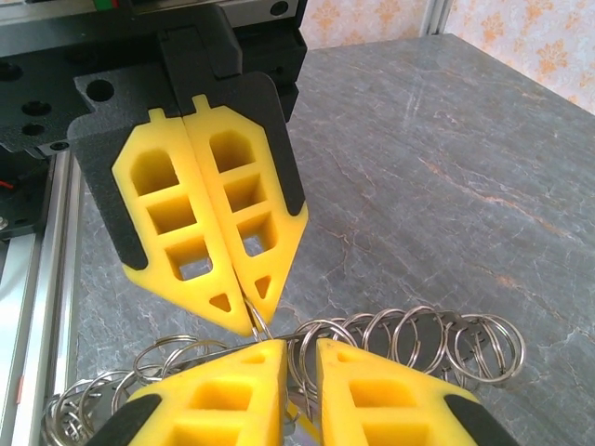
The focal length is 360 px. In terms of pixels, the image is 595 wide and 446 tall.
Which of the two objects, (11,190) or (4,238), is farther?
(11,190)

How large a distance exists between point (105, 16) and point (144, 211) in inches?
1.93

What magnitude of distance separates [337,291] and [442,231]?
0.437ft

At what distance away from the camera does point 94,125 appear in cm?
8.9

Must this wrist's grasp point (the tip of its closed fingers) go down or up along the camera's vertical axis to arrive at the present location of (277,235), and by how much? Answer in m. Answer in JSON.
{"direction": "up", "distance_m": 0.031}

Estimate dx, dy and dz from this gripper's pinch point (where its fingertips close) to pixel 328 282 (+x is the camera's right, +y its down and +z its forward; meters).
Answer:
(0.024, 0.020, 0.229)

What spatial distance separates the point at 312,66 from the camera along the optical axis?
632 mm

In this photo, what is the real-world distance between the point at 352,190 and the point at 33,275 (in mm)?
320

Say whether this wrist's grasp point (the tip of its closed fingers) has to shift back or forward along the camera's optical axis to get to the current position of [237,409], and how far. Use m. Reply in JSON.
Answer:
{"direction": "back", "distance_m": 0.021}

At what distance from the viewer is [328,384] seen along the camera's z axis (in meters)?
0.07

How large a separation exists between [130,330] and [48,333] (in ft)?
0.21

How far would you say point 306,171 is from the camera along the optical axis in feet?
1.41

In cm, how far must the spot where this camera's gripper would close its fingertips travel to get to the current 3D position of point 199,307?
3.1

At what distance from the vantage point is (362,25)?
762mm

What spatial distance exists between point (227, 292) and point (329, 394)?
0.149 ft

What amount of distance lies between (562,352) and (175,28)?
340mm

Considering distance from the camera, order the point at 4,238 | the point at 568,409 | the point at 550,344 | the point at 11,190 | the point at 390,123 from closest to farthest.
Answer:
the point at 568,409 → the point at 550,344 → the point at 4,238 → the point at 11,190 → the point at 390,123

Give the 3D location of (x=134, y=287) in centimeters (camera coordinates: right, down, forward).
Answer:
(-14.4, 5.9, 31.3)

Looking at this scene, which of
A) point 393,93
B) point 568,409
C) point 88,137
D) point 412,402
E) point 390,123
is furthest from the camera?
point 393,93

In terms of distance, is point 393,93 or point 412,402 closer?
point 412,402

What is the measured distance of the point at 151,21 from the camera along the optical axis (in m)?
0.09

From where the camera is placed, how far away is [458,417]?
2.27 inches

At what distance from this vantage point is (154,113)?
0.09 meters

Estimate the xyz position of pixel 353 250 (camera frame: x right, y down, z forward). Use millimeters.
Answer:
(50, 29, 349)

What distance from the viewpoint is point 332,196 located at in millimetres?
400

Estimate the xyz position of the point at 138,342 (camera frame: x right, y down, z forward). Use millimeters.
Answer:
(-126, 95, 279)

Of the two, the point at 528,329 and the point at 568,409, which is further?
the point at 528,329
